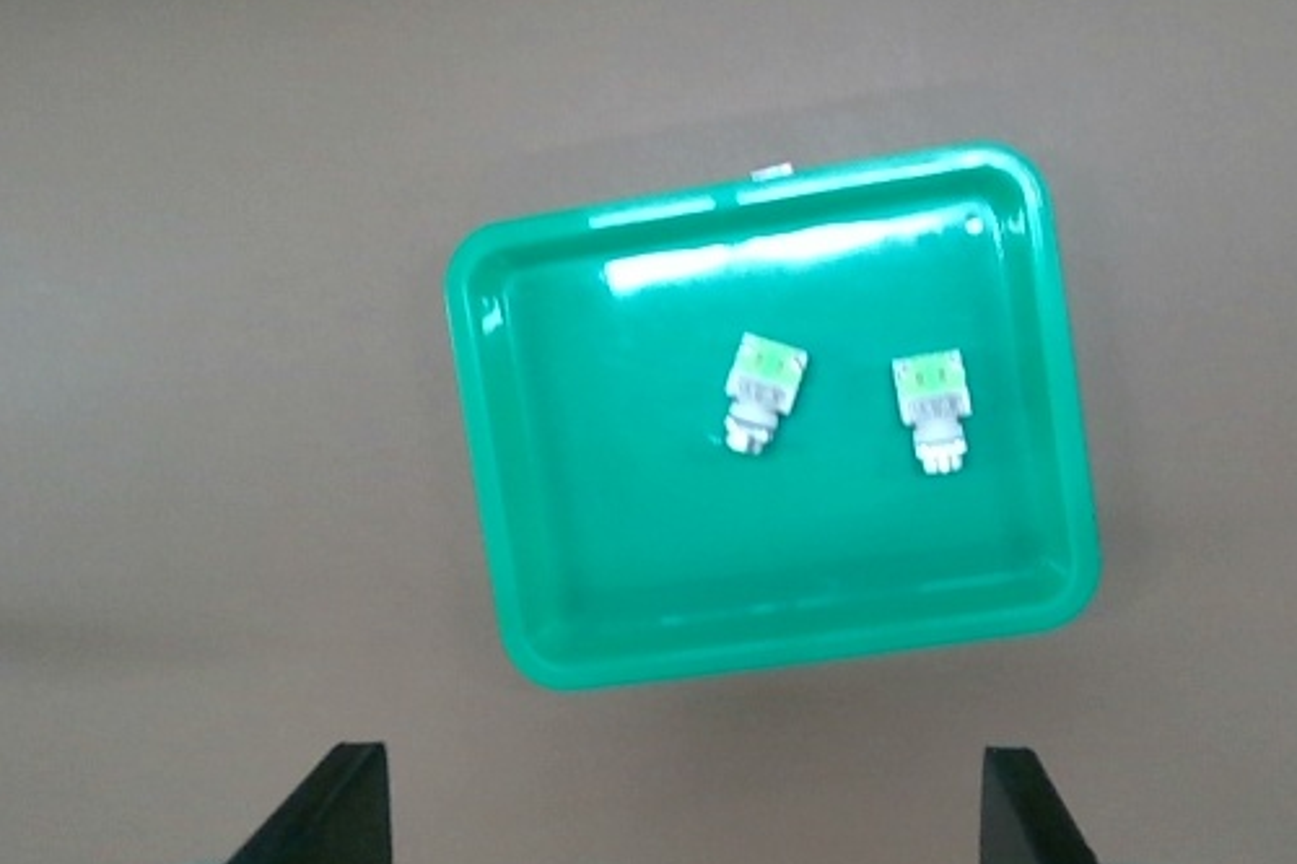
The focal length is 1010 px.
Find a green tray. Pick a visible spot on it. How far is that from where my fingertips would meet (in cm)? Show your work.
Where the fingertips would meet: pixel (689, 770), depth ≈ 16.4 cm
Green tray: pixel (654, 553), depth ≈ 58.9 cm
Forward = object depth - fingertip depth = 58.9 - 16.4 = 42.5 cm
Right of the fingertips ≈ -4.7 cm
Down from the fingertips ≈ 3.4 cm
Distance = √(forward² + right² + down²) = √(42.5² + (-4.7)² + 3.4²) = 42.9 cm
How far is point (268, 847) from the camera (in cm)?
11.9
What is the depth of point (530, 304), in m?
0.583
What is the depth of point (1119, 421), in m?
0.561
